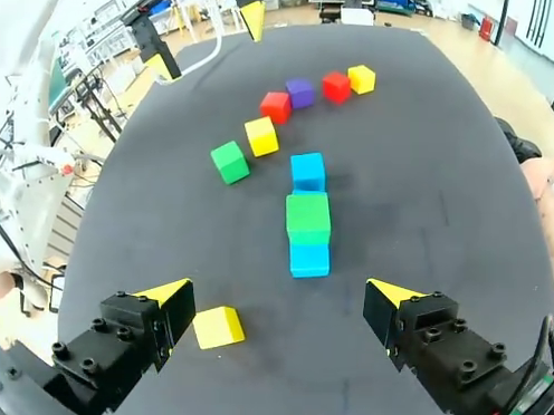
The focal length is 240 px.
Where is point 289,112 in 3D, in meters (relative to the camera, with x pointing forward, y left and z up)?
(0.295, -0.016, 0.127)

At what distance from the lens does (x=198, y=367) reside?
17.1 centimetres

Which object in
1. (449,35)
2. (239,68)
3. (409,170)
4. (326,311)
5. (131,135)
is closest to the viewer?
(326,311)

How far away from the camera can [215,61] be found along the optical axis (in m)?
0.427

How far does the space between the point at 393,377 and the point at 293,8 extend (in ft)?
13.247

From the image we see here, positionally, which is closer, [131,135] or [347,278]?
[347,278]

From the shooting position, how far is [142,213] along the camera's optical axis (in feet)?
0.868

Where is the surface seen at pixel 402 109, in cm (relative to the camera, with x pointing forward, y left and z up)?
(27.8, -17.6, 13.7)

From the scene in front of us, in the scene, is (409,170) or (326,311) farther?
(409,170)

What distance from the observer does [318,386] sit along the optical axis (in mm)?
151

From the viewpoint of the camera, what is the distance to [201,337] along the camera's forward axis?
15.8 cm

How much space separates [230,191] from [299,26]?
507 millimetres

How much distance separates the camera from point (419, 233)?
0.649ft

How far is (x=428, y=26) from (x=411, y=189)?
3700mm

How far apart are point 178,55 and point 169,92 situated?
21.5 cm

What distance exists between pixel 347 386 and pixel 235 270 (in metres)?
0.147

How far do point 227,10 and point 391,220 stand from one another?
3.760 metres

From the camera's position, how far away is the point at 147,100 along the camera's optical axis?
40.3 cm

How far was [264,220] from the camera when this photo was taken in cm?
23.4

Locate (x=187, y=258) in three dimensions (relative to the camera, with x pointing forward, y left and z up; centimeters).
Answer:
(22.7, 9.2, -5.2)

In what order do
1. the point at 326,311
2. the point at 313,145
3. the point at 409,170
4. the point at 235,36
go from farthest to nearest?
1. the point at 235,36
2. the point at 313,145
3. the point at 409,170
4. the point at 326,311

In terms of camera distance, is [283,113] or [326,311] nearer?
[326,311]

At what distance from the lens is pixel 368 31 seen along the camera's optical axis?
42.2 cm
